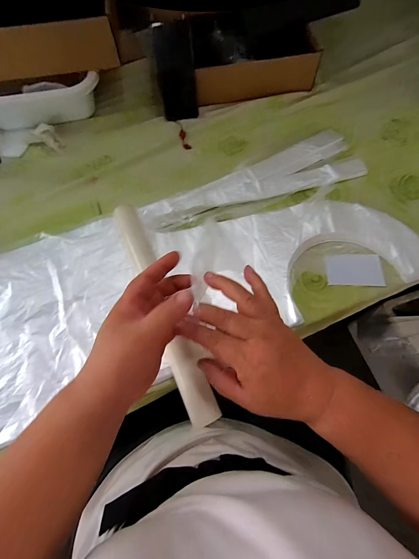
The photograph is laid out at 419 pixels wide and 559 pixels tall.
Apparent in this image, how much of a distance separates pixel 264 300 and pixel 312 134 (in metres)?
0.485

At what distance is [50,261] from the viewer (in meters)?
0.449

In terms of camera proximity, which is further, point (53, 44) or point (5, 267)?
point (53, 44)

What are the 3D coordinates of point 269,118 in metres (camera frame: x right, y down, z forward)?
(0.133, -0.355, 0.571)

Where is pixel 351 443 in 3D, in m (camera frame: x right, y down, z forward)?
(0.128, 0.148, 0.233)

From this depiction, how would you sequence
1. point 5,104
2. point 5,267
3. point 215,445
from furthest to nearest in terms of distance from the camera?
1. point 5,104
2. point 5,267
3. point 215,445

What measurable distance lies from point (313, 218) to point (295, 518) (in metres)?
0.399

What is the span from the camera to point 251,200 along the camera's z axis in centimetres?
49.0

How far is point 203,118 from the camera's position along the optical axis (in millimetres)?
583

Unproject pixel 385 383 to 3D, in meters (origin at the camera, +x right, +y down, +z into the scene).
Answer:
(0.594, 0.352, 0.870)

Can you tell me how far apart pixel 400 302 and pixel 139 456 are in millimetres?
824

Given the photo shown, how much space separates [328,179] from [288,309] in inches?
11.07

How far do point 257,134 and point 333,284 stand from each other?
365 millimetres

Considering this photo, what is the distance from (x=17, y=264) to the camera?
0.448 meters

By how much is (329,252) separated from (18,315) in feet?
1.724

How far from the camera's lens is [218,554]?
0.184 meters

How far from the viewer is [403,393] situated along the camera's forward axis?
79.3cm

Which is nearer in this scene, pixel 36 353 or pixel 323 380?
pixel 323 380

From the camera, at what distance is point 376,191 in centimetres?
49.4

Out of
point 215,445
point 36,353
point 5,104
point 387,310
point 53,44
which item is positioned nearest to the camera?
point 215,445

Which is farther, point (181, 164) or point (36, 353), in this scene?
point (181, 164)

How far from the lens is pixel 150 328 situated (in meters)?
0.222

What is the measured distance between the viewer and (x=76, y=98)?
1.874ft
